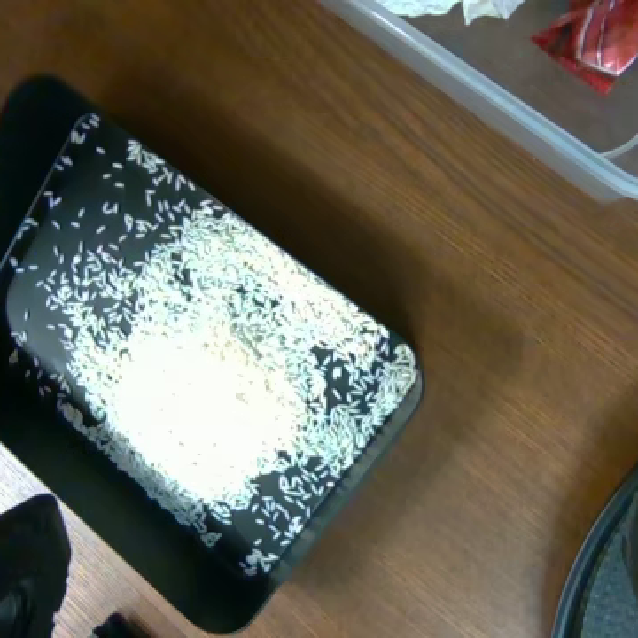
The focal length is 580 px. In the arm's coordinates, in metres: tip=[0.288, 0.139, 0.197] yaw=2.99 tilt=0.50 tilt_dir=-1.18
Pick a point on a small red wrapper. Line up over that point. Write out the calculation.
Small red wrapper: at (594, 38)
Going straight down, the gripper lands at: (459, 374)
Offset right in the image ≈ 0.057 m
Offset up in the image ≈ 0.147 m
Image right, in the arm's axes = (cos(yaw), sin(yaw)) = (cos(2.99), sin(2.99)) = (-0.989, 0.151)
Image up, in the arm's axes = (-sin(yaw), cos(yaw)) = (-0.151, -0.989)
Move = offset right * image right + offset up * image up = 0.057 * (-0.989, 0.151) + 0.147 * (-0.151, -0.989) = (-0.079, -0.137) m
Goal = tip + move = (0.288, 0.139) + (-0.079, -0.137) = (0.209, 0.002) m
Length of the move = sqrt((-0.079)^2 + (-0.137)^2) = 0.158 m
Lined up before moving (within 0.02 m)? 0.158 >= 0.02, so no
